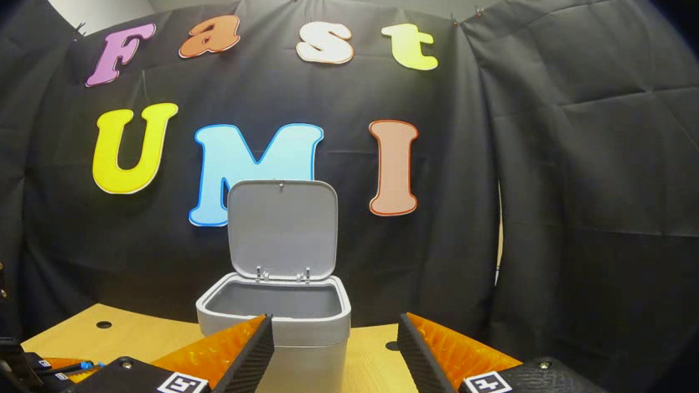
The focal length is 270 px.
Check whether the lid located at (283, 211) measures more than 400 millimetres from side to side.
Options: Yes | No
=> No
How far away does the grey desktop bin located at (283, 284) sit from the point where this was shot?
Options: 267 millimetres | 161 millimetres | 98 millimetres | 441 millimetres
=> 441 millimetres
